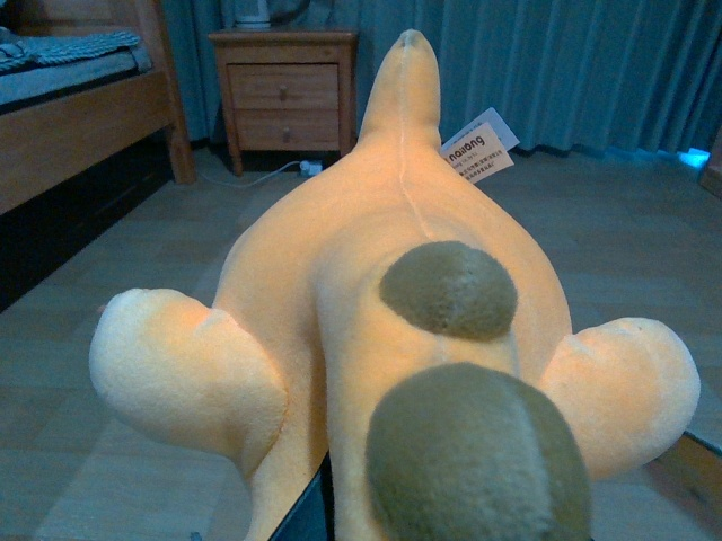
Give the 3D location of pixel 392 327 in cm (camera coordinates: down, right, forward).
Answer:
(0.8, 0.5, 7.1)

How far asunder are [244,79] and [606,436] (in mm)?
1546

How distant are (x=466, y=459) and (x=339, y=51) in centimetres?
151.6

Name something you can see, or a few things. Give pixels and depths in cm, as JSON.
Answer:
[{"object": "orange-yellow plush toy", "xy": [395, 214], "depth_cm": 11.7}, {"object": "nightstand", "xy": [284, 96], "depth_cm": 146.6}]

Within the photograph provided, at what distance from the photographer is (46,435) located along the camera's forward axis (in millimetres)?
736

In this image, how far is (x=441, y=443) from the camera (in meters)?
0.061

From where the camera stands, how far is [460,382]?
67 millimetres

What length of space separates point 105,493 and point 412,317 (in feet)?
2.517

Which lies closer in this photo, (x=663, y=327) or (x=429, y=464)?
(x=429, y=464)

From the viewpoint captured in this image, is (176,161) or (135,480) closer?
(135,480)

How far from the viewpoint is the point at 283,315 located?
4.68 inches

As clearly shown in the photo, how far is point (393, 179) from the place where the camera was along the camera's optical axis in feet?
0.466

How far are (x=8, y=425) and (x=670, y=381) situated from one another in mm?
950

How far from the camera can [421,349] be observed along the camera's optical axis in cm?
7.0

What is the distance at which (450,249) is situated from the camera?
2.81 inches

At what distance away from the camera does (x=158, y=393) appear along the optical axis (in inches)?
4.55

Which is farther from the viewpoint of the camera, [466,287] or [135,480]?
[135,480]

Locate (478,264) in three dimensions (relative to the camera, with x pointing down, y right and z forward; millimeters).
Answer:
(-2, 18, 70)
